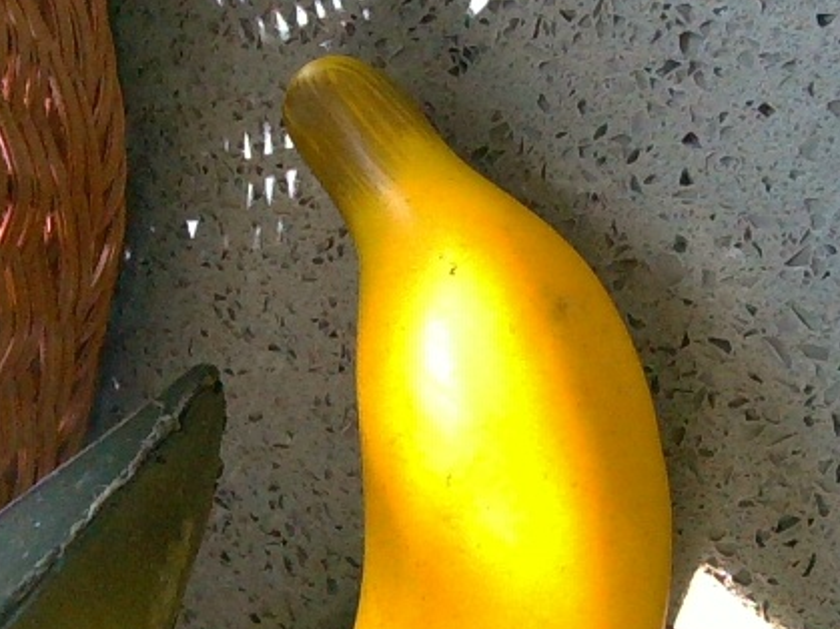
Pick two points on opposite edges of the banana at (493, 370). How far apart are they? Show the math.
Physical size ≈ 3.5 cm
Endpoints: (358, 384), (637, 356)
Size in the image = √((637 - 358)² + (384 - 356)²) = 280 px
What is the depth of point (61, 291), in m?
0.135
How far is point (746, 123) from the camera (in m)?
0.104
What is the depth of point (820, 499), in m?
0.106
